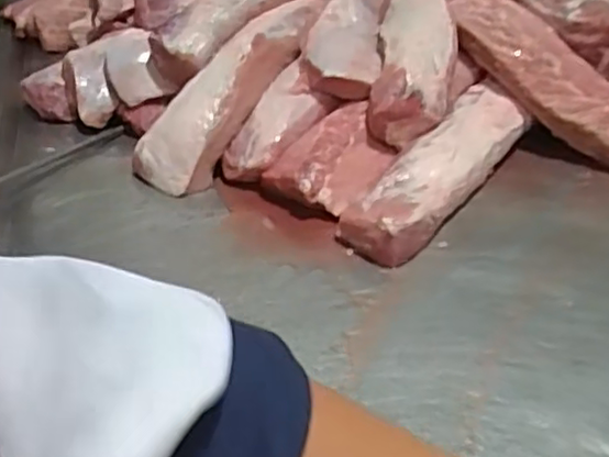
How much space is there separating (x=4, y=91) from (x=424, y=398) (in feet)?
2.861

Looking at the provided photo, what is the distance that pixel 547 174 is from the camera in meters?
0.986

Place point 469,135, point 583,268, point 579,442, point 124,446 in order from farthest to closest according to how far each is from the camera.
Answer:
point 469,135 → point 583,268 → point 579,442 → point 124,446

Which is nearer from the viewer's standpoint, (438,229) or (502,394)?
(502,394)

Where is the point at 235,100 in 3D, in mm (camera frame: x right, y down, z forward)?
(-89, -164, 935)

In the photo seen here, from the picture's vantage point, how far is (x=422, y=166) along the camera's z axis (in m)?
0.880

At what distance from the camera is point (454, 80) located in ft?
3.289

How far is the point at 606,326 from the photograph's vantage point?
0.755 metres

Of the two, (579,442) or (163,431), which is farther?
(579,442)

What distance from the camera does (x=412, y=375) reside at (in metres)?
0.697

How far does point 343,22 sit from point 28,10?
2.039 ft

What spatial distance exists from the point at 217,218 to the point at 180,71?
0.778 ft

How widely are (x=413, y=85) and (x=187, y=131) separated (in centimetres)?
29.0

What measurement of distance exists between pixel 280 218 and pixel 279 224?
0.012 m

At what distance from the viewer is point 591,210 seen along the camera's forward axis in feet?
3.018

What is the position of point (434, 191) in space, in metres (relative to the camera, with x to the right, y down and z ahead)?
(0.146, -0.042, 0.857)

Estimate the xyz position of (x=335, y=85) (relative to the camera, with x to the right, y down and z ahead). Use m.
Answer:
(0.039, -0.186, 0.963)

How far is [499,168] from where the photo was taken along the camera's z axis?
3.235 feet

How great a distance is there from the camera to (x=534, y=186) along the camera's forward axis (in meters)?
0.975

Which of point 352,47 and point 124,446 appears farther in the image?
point 352,47

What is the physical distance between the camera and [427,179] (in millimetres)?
864

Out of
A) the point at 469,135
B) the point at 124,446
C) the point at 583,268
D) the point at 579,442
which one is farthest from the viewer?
the point at 469,135

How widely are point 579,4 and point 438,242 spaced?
1.398 ft
